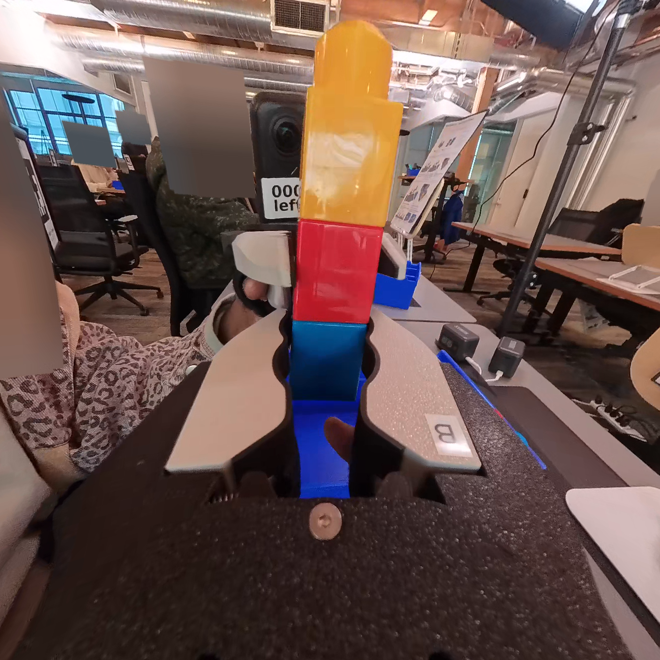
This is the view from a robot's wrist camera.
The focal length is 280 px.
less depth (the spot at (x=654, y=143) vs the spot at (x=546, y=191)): The spot at (x=654, y=143).
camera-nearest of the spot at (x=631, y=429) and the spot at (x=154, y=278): The spot at (x=631, y=429).
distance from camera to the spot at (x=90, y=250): 1.9 meters.
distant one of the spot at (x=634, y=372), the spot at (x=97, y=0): The spot at (x=97, y=0).
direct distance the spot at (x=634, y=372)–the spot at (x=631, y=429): 1.6 meters.
